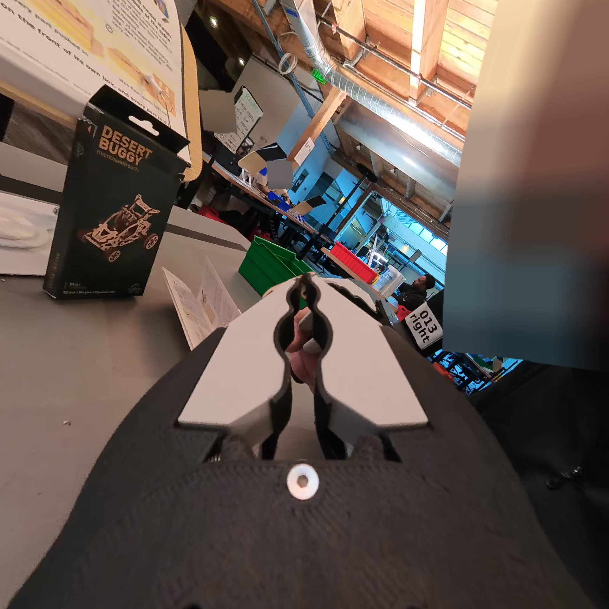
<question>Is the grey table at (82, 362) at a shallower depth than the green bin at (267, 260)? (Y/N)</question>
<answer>Y</answer>
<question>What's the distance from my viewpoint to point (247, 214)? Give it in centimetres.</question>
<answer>Close to 339.0 centimetres.</answer>
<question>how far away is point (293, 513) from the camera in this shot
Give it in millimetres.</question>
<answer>It's 45 millimetres away.</answer>
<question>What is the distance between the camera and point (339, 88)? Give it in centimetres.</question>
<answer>Looks like 394.8 centimetres.</answer>
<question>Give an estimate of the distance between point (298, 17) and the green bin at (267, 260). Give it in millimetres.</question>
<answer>I get 4311 millimetres.</answer>
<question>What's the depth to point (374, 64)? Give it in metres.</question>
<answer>I'd say 3.945 metres.</answer>
